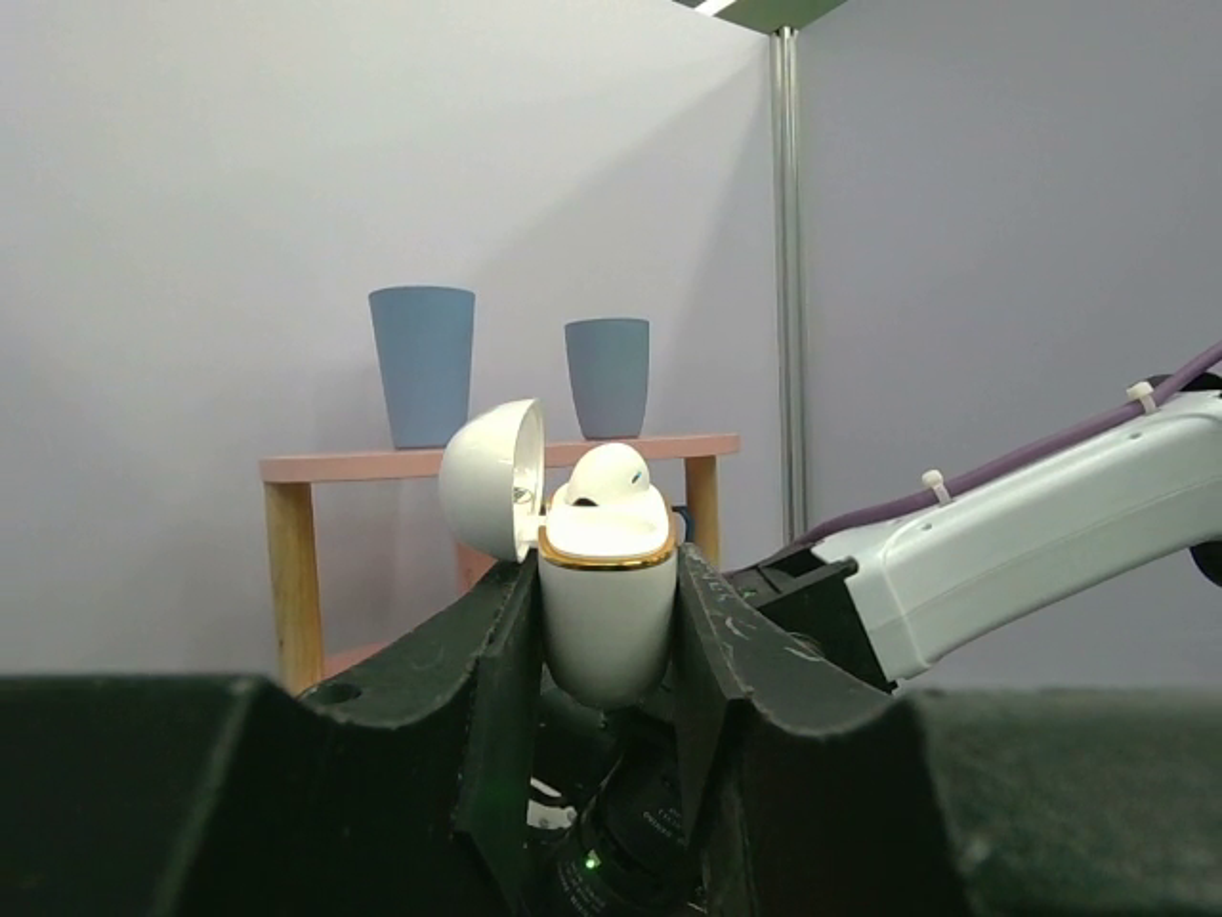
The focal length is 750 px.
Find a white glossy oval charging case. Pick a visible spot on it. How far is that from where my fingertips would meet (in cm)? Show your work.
Where the fingertips would meet: at (604, 562), depth ≈ 14.9 cm
White glossy oval charging case: at (604, 539), depth ≈ 11.7 cm
Forward = object depth - fingertip depth = 11.7 - 14.9 = -3.2 cm
Right of the fingertips ≈ 0.0 cm
Down from the fingertips ≈ -0.8 cm
Total distance = sqrt(forward^2 + right^2 + down^2) = sqrt((-3.2)^2 + 0.0^2 + (-0.8)^2) = 3.3 cm
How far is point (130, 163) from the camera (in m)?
0.601
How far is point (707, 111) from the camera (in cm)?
100.0
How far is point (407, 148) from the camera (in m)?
0.744
